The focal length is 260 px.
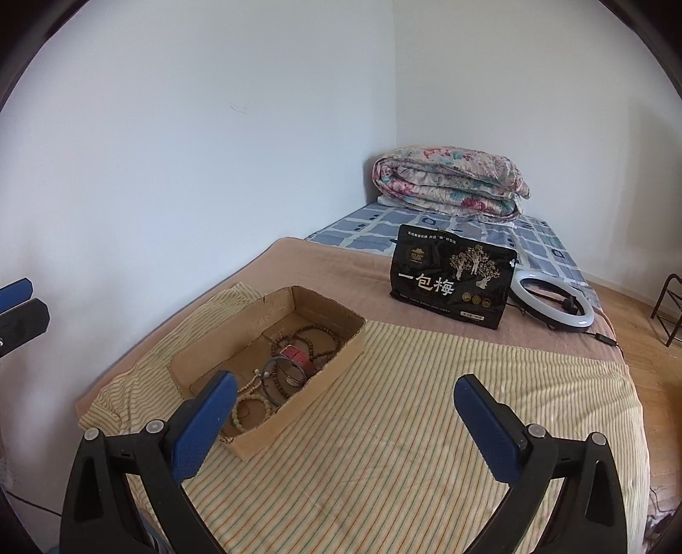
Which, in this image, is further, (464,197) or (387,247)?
(464,197)

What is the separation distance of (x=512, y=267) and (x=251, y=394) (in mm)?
469

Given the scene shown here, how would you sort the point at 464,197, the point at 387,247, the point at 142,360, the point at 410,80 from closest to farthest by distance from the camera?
1. the point at 142,360
2. the point at 387,247
3. the point at 464,197
4. the point at 410,80

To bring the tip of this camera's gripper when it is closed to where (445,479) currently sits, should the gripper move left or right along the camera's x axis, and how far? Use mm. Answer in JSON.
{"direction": "right", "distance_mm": 113}

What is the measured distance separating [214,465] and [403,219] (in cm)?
103.4

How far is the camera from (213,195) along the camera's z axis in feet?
1.71

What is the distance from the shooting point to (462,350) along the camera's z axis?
394 millimetres

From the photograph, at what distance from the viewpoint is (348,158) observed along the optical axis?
1004 mm

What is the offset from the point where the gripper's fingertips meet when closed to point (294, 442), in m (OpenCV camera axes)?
(-0.060, 0.140, 0.151)

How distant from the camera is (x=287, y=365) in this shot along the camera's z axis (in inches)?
14.61

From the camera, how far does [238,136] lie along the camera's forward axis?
518 mm

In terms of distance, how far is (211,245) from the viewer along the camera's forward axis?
0.56 metres

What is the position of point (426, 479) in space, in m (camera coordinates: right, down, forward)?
(0.092, 0.202, 0.229)

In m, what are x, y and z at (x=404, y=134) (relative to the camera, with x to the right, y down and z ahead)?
(0.380, -1.006, 1.374)

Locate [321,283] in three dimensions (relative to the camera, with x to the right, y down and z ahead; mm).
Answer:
(-49, -31, 587)

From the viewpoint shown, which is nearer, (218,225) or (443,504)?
(443,504)

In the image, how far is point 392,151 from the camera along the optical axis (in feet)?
3.51

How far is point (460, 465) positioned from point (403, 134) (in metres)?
1.68

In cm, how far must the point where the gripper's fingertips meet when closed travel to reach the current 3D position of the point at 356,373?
25.4

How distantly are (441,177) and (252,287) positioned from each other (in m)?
0.95

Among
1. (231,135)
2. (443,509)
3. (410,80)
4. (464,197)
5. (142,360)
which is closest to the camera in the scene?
(443,509)

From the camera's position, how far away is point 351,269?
63.6 cm

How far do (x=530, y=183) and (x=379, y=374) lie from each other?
1545 millimetres

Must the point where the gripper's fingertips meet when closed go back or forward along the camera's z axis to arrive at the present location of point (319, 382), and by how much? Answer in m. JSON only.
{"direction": "forward", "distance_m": 0.184}

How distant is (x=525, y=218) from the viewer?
1.20m

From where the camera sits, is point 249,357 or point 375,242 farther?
point 375,242

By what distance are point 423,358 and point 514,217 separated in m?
0.99
